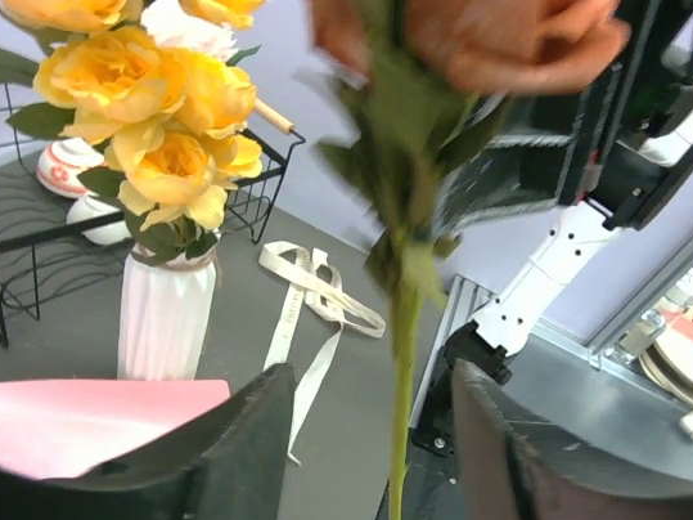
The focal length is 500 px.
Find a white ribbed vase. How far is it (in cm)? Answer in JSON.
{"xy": [165, 299], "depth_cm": 44.1}
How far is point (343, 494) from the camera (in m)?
0.575
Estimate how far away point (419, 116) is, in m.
0.126
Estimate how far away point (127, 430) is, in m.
0.529
